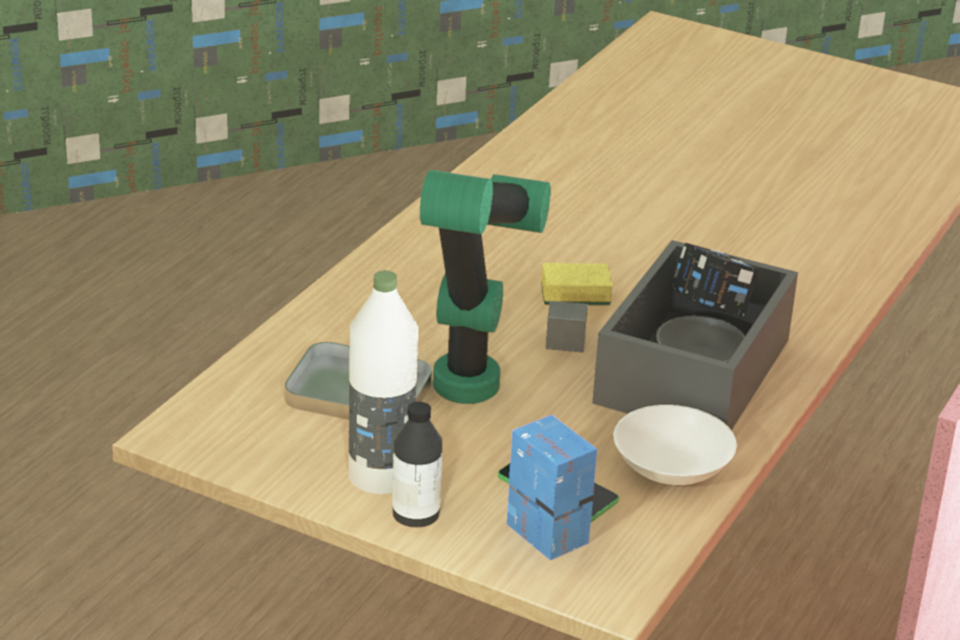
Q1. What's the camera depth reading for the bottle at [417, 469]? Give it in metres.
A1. 2.65

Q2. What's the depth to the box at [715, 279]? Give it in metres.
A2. 2.97

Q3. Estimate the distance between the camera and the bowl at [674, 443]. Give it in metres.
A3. 2.87

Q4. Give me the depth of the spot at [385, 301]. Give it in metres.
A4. 2.63

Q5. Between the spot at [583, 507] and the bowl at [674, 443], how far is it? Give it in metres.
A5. 0.28

